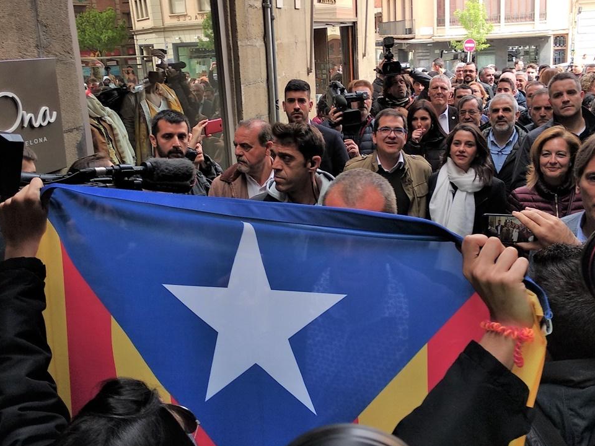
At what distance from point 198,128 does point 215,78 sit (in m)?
1.53

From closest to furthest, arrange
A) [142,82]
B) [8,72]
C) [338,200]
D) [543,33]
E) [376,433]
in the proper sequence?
1. [376,433]
2. [338,200]
3. [8,72]
4. [142,82]
5. [543,33]

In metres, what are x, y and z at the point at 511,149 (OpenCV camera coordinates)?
(1.63, -0.56, 4.39)

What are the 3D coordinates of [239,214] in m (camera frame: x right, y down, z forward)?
(-0.16, -0.02, 1.58)

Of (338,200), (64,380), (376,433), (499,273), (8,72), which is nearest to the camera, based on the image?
(376,433)

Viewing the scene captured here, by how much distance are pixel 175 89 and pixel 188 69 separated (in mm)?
283

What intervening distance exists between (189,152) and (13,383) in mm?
2548

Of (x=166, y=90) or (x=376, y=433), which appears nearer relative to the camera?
(x=376, y=433)

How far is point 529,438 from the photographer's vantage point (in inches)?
52.5

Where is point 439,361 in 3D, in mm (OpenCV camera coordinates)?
(338, 329, 1405)

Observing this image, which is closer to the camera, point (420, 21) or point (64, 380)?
point (64, 380)

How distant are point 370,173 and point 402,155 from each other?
1.37m

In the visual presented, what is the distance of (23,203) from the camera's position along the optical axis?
1493 mm

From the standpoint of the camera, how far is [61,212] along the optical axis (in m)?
1.68

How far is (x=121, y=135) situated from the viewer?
4.37 m

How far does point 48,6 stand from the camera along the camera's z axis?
10.8 feet

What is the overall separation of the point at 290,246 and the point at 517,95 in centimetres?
700

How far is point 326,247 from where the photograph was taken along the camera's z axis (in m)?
1.51

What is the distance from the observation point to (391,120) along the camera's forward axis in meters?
3.63

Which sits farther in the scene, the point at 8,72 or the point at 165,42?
the point at 165,42

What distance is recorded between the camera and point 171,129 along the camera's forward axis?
3627 millimetres

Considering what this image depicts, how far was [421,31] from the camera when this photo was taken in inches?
1542

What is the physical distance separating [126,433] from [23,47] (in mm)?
2782
